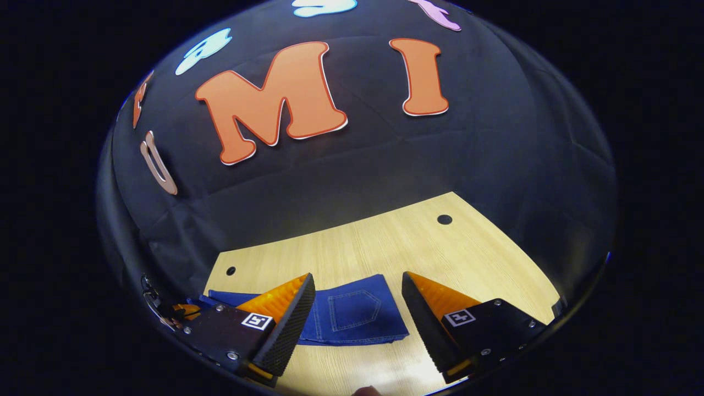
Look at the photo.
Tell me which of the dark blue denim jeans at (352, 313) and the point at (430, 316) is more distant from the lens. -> the dark blue denim jeans at (352, 313)
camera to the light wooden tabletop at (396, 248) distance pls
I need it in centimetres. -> 48.5 centimetres
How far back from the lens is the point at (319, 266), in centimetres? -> 48.2 centimetres
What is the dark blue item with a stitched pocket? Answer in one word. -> Jeans
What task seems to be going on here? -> The gripper seems to be handling or folding a piece of clothing on a table.
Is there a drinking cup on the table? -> No, there isn't.
